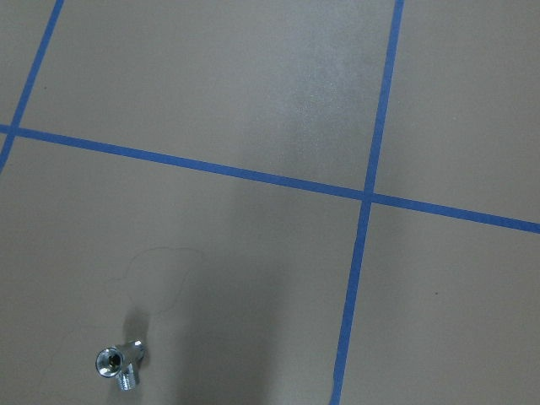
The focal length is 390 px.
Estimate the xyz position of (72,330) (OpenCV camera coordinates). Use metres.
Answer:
(-0.201, 0.131, 0.394)

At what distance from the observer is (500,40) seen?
436 millimetres

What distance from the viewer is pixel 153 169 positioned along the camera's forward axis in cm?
42.4

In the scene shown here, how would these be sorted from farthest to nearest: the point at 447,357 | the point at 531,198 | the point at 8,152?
the point at 8,152 > the point at 531,198 > the point at 447,357

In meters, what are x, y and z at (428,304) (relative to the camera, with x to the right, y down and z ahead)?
(0.156, 0.102, 0.384)

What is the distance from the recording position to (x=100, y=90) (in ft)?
1.462

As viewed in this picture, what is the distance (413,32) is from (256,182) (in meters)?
0.250

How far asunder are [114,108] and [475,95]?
401 millimetres

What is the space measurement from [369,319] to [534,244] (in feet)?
0.602

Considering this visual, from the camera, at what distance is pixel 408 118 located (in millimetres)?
423

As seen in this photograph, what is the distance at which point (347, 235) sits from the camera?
0.401 meters

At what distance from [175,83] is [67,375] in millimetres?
327

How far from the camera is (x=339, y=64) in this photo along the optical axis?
439 mm

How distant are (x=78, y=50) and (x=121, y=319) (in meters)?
0.314

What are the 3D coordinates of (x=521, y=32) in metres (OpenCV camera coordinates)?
(0.284, -0.191, 0.437)

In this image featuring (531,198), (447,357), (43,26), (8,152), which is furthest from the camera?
(43,26)

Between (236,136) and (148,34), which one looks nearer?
(236,136)

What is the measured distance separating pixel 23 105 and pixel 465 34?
51.2cm

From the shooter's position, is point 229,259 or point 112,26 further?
point 112,26

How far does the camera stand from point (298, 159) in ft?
1.375

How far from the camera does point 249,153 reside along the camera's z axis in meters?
0.423

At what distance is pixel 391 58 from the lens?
438 mm

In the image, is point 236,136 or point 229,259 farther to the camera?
point 236,136
